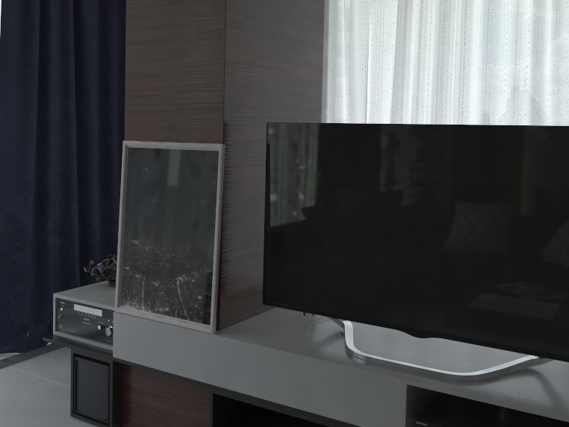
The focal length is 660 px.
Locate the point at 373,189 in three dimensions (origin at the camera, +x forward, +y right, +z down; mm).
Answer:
(2302, 308, -86)

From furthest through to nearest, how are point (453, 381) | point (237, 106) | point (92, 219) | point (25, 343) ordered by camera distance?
point (92, 219)
point (25, 343)
point (237, 106)
point (453, 381)

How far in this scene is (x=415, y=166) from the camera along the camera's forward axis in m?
2.22

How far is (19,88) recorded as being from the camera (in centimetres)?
356

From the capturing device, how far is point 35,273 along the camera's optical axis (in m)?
3.84

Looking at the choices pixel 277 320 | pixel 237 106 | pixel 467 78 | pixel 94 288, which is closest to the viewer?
pixel 237 106

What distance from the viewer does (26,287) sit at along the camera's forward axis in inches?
146

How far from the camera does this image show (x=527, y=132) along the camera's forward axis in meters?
2.03

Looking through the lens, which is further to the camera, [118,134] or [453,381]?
[118,134]

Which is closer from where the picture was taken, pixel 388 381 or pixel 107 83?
pixel 388 381

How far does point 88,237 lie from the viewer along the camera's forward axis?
408cm

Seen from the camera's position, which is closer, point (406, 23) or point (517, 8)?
point (517, 8)

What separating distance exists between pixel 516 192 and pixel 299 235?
78cm

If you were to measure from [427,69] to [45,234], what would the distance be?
2.37 m

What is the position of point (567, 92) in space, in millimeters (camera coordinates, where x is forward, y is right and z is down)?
(3225, 1366, -585)

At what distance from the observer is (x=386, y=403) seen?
6.98 ft

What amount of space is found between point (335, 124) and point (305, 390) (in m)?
0.92

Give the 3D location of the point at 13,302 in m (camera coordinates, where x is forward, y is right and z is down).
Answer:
(3.66, -1.52, 0.50)

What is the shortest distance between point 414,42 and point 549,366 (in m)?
1.97

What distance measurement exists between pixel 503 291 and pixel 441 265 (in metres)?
0.20

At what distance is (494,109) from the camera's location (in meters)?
3.38

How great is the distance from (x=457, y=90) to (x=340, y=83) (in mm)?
680

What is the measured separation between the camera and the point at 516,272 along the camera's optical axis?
2095 mm
